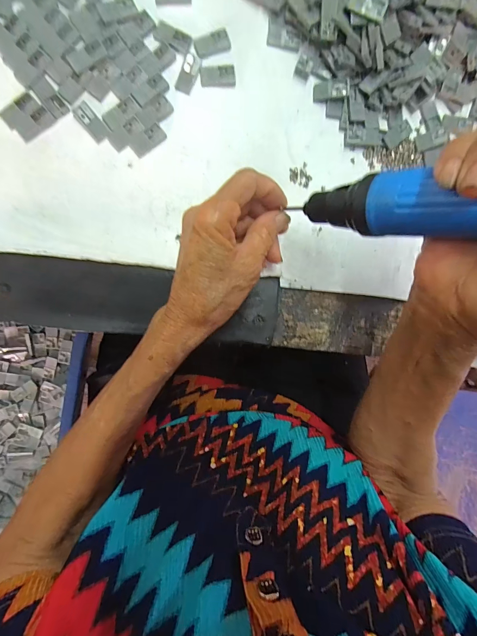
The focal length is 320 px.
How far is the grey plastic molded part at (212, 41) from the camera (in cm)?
25.5
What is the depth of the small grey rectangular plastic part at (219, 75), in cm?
25.8
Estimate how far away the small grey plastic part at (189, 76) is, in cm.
25.5
